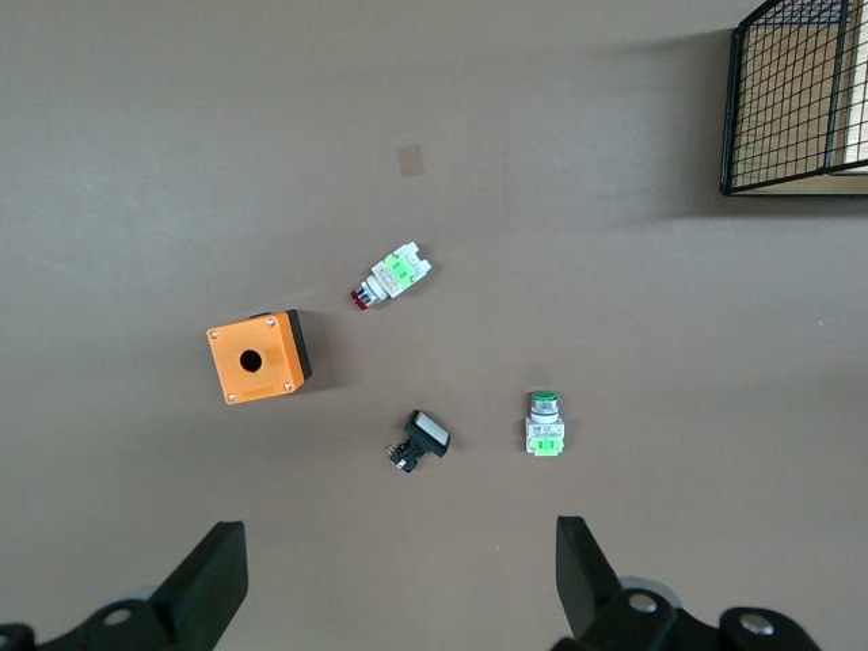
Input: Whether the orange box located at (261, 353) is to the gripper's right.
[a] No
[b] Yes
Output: [a] No
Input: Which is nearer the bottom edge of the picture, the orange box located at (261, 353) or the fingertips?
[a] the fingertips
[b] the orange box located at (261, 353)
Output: [a] the fingertips
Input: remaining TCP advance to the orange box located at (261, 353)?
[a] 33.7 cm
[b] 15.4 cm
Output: [a] 33.7 cm
